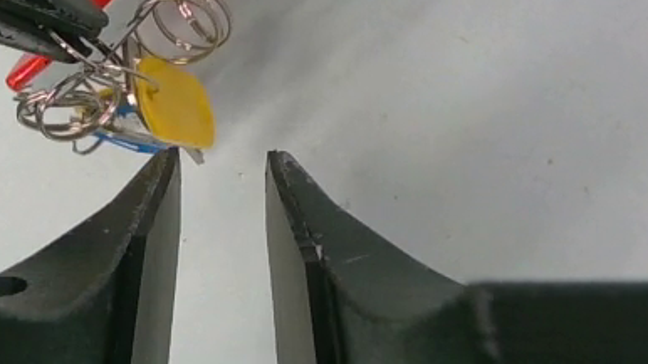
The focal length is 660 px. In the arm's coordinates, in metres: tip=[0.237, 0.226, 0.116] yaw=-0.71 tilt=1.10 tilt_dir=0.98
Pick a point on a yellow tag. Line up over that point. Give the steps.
Yellow tag: pixel (171, 103)
Going straight down, the gripper lands at: (291, 187)
Error right in the picture: about -0.017 m
Error up in the picture: about 0.017 m
Picture right, in the arm's axes = (cos(yaw), sin(yaw)) = (cos(-0.71), sin(-0.71)) = (0.758, -0.652)
Picture up, in the arm's axes = (-sin(yaw), cos(yaw)) = (0.652, 0.758)
Move = error right * picture right + error up * picture up = -0.017 * (0.758, -0.652) + 0.017 * (0.652, 0.758) = (-0.002, 0.024) m
Goal = tip + move = (0.237, 0.226) + (-0.002, 0.024) = (0.235, 0.250) m
Distance to move = sqrt((-0.002)^2 + 0.024^2) = 0.024 m
Lined up to begin with (within 0.02 m)? 0.024 >= 0.02, so no
